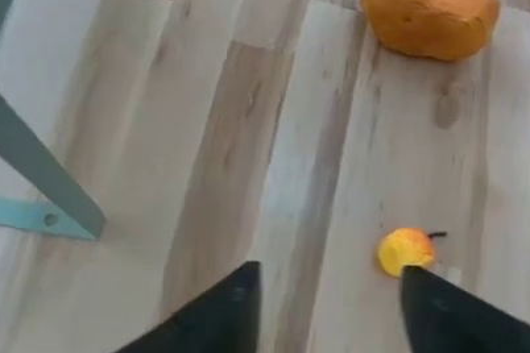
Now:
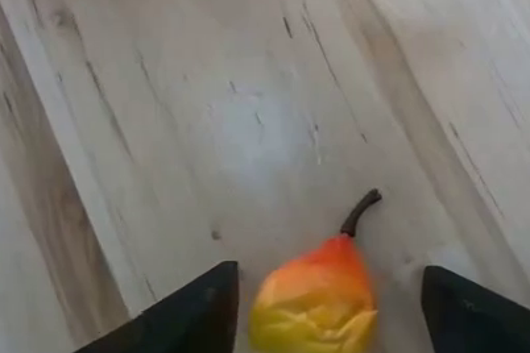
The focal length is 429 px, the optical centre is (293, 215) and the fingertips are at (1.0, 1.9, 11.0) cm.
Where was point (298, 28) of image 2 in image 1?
[457, 162]
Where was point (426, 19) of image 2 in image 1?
[502, 189]
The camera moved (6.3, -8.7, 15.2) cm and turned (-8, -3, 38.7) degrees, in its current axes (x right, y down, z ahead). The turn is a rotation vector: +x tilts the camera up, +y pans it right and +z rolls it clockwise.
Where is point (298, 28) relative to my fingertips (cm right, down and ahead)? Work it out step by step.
Same point in image 1: (457, 162)
Lens distortion: small
Without the rotation = (457, 162) rotated by (8, 3, -38.7) degrees = (395, -3)
Shift in x = 395 − 298 = 97 px
Pixels from centre = 395 − 293 = 102 px
Depth = (focal length × move right − pixels from centre × move ahead) / shift = (429 × 6.3 − 102 × 15.2) / 97 = (2702.7 − 1550.4) / 97 = 1152.3 / 97 = 11.9 cm
Right of the camera = (x − centre x) × depth / focal length = (298 − 293) × 11.9 / 429 = 0.1 cm
Down from the camera = (y − centre y) × depth / focal length = (28 − 215) × 11.9 / 429 = -5.2 cm
From the fingertips = (right, down, depth) − fingertips = (0.1, -5.2, 11.9) − (1.0, 1.9, 11.0) = (-0.9, -7.1, 0.9) cm
Between the fingers? no
